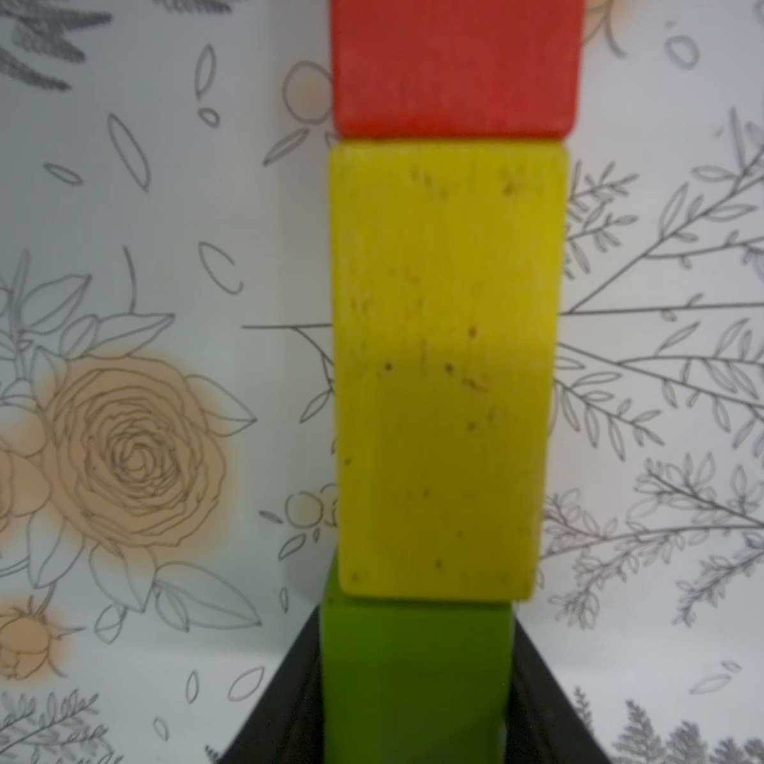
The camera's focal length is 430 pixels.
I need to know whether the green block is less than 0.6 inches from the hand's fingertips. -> no
